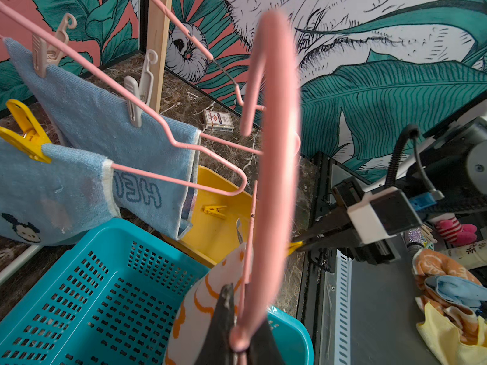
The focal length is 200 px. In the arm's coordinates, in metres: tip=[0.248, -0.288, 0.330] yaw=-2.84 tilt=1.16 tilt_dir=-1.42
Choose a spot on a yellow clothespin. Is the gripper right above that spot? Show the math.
Yellow clothespin: pixel (29, 142)
Going straight down, the gripper lands at: (170, 332)
Error right in the picture ≈ -0.149 m
Error up in the picture ≈ 0.097 m
Picture right, in the arm's axes = (cos(yaw), sin(yaw)) = (cos(-2.84), sin(-2.84)) = (-0.955, -0.297)
Picture up, in the arm's axes = (-sin(yaw), cos(yaw)) = (0.297, -0.955)
Move = error right × picture right + error up × picture up = -0.149 × (-0.955, -0.297) + 0.097 × (0.297, -0.955) = (0.171, -0.048) m
Goal = tip + move = (0.248, -0.288) + (0.171, -0.048) = (0.419, -0.336) m
Distance to move = √(0.171² + (-0.048)²) = 0.178 m
Lined up (within 0.02 m)? 0.178 ≥ 0.02, so no
